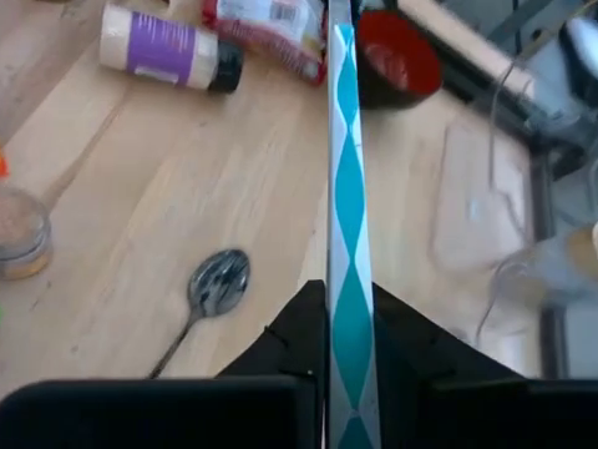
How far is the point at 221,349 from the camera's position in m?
0.29

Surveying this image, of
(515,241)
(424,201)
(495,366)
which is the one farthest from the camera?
(515,241)

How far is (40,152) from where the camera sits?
0.28m

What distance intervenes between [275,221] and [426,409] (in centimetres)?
29.9

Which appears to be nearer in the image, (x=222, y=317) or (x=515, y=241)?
(x=222, y=317)

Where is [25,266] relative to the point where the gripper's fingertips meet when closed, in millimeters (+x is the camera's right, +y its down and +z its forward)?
(-170, 5, 124)

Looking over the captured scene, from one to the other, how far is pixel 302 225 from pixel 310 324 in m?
0.29

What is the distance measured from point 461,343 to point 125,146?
1.004ft

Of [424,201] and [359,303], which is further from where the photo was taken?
[424,201]

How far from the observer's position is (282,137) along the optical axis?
0.39 metres

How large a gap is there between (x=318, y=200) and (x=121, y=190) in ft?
0.56

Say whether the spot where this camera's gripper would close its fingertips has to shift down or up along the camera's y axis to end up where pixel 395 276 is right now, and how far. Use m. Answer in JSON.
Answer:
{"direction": "down", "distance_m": 0.031}

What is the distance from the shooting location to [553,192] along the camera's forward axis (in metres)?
0.55

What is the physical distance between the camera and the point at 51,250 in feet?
0.84

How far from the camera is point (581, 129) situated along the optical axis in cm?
60.3

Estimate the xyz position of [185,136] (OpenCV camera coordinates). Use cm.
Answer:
(-9.7, -7.5, 34.3)

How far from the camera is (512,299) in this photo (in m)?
0.43

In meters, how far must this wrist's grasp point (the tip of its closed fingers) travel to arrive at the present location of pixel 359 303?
0.03

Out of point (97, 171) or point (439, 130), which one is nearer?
point (97, 171)

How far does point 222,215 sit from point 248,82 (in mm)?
149

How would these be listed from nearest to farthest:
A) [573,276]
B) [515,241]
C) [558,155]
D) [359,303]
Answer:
1. [359,303]
2. [573,276]
3. [515,241]
4. [558,155]

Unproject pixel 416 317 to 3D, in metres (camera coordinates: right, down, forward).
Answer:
(0.024, 0.019, 0.081)

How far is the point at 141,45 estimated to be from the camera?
313mm

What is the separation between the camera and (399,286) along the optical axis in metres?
0.39

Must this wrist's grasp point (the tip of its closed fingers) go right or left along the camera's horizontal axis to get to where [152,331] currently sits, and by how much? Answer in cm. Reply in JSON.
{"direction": "left", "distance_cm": 11.0}

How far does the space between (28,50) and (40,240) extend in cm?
18.0

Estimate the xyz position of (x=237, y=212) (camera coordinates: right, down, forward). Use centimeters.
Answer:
(-5.2, -1.0, 33.8)
